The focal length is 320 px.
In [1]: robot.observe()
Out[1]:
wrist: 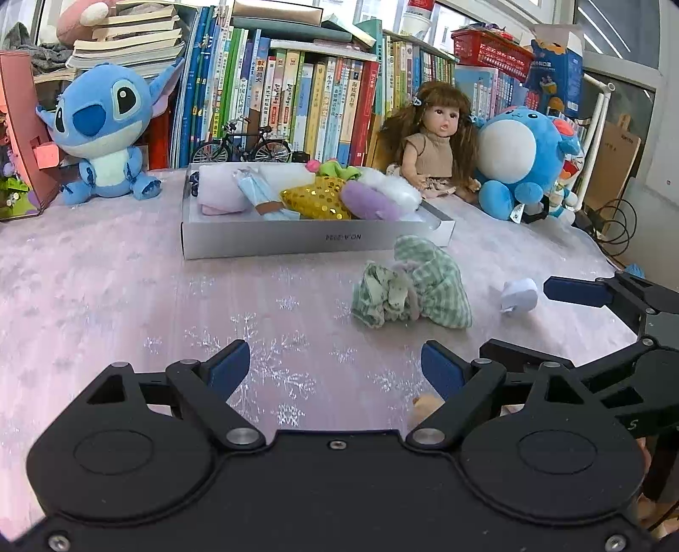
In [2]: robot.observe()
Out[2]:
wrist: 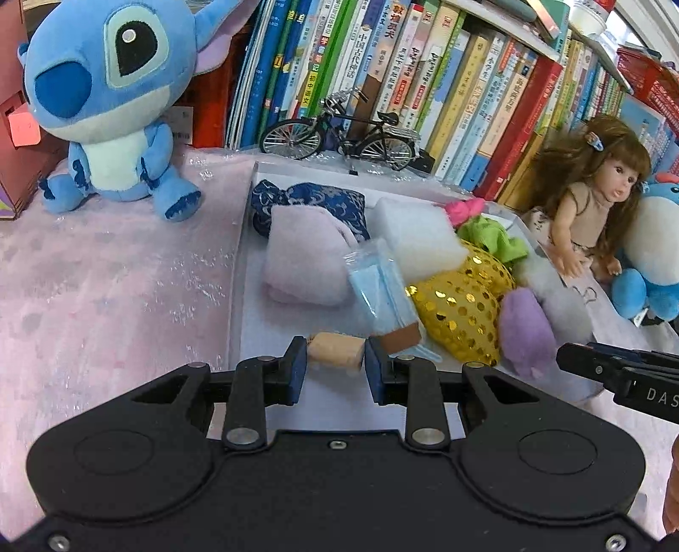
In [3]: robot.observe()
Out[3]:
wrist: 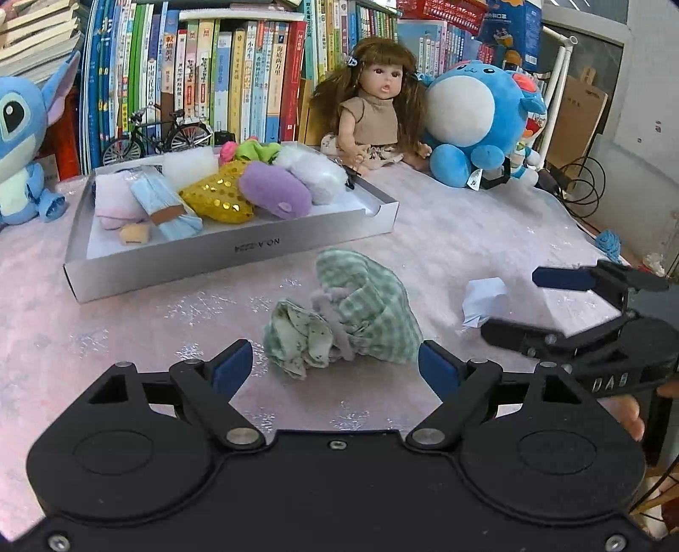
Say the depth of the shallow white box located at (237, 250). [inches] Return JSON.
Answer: {"value_in": 9.2}
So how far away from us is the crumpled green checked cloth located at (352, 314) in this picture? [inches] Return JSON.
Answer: {"value_in": 6.7}
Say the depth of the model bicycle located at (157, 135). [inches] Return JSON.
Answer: {"value_in": 15.7}
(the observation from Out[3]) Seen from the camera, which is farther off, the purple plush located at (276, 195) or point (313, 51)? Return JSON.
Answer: {"value": "point (313, 51)"}
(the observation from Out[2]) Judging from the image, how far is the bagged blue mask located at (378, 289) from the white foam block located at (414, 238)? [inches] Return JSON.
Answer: {"value_in": 2.4}
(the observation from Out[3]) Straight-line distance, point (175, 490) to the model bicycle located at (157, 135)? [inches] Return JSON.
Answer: {"value_in": 19.7}
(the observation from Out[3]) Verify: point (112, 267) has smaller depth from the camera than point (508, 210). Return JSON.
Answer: {"value": true}
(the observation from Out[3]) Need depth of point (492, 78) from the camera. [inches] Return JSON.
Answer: {"value_in": 15.9}
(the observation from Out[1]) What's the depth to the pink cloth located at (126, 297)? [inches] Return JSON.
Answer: {"value_in": 8.0}
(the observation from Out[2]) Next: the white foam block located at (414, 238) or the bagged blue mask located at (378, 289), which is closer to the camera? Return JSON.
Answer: {"value": "bagged blue mask"}
